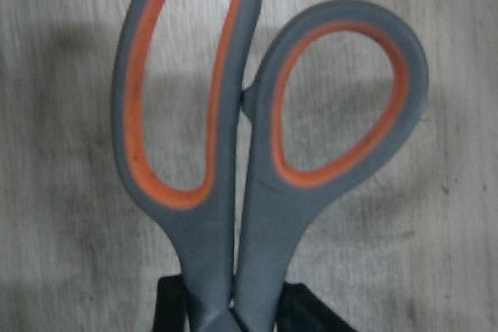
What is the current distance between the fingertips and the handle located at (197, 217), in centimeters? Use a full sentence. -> Right now, the handle located at (197, 217) is 3.6cm from the gripper tips.
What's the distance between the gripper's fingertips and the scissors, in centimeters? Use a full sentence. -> The gap from the gripper tips to the scissors is around 1.1cm.
